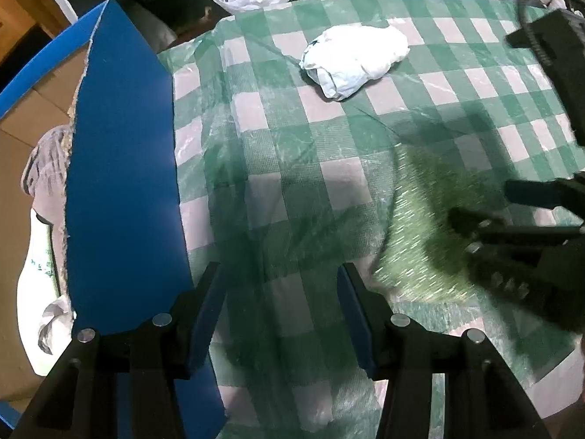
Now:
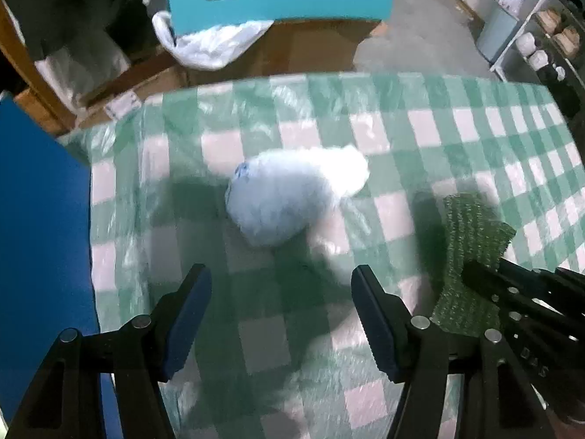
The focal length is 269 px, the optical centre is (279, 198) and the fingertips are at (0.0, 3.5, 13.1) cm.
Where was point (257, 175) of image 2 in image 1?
[327, 40]
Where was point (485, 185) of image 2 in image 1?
[512, 76]
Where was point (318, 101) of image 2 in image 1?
[360, 10]
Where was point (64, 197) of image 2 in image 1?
[154, 92]
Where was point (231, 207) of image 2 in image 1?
[309, 64]
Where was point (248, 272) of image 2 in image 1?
[324, 120]
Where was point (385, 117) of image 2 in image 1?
[415, 21]
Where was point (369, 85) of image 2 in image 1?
out of view
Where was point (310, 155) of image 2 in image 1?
[365, 29]
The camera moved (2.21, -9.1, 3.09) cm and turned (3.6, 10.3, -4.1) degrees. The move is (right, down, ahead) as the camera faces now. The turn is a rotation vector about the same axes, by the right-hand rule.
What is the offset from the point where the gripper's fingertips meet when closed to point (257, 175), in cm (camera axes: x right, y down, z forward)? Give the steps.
Match in image 1: (327, 40)
Lens distortion: too large to triangulate
Depth: about 15.2 cm
Right of the camera = (x - centre x) * depth / focal length = (257 - 279) * 15.2 / 269 = -1.2 cm
Down from the camera = (y - centre y) * depth / focal length = (175 - 198) * 15.2 / 269 = -1.3 cm
Offset = (right, down, depth) - fingertips = (-1.2, -1.3, 15.2) - (0.0, 3.5, 13.1) = (-1.2, -4.8, 2.1) cm
Between the fingers? no
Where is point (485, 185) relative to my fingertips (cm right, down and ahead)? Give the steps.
Match in image 1: (512, 76)
Lens distortion: too large to triangulate
Depth: about 21.0 cm
Right of the camera: about 20.6 cm
Down from the camera: about -1.3 cm
Offset = (right, down, depth) - fingertips = (20.6, -1.3, 21.0) - (0.0, 3.5, 13.1) = (20.6, -4.8, 7.9) cm
Between the fingers? no
